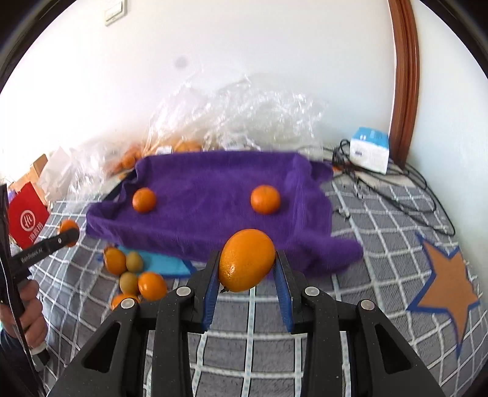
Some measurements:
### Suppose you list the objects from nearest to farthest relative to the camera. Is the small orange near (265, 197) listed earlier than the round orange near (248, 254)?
no

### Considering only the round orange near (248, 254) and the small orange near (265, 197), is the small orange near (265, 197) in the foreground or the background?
the background

